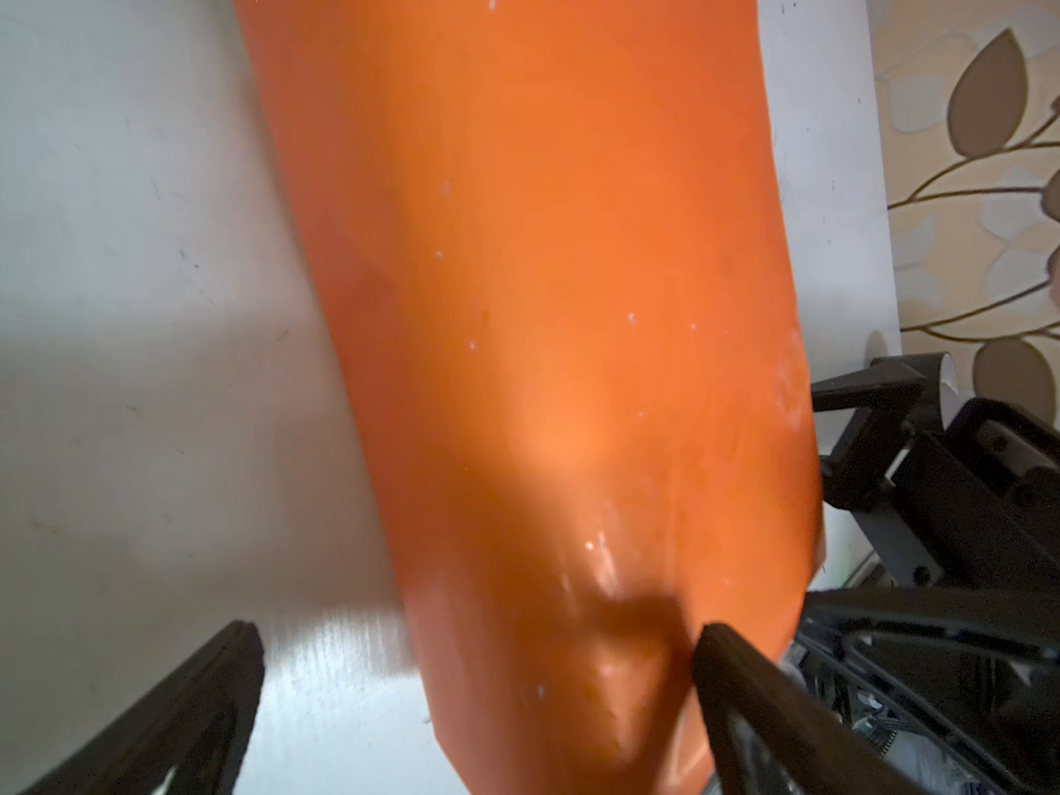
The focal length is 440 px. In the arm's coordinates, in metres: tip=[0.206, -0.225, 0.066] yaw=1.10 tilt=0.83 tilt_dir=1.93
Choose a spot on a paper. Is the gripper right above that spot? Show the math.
Paper: pixel (534, 345)
Spot straight below the gripper: (477, 653)
Gap right in the picture: about -0.006 m (as if seen from straight overhead; perspective puts the point's pixel right of the landing spot)
Gap up in the picture: about 0.056 m
Picture right, in the arm's axes = (cos(yaw), sin(yaw)) = (cos(1.10), sin(1.10)) = (0.454, 0.891)
Picture up, in the arm's axes = (-sin(yaw), cos(yaw)) = (-0.891, 0.454)
Move = gap right * picture right + gap up * picture up = -0.006 * (0.454, 0.891) + 0.056 * (-0.891, 0.454) = (-0.053, 0.020) m
Goal = tip + move = (0.206, -0.225) + (-0.053, 0.020) = (0.153, -0.205) m
Length of the move = sqrt((-0.053)^2 + 0.020^2) = 0.057 m
Lined up (within 0.02 m)? 0.057 >= 0.02, so no
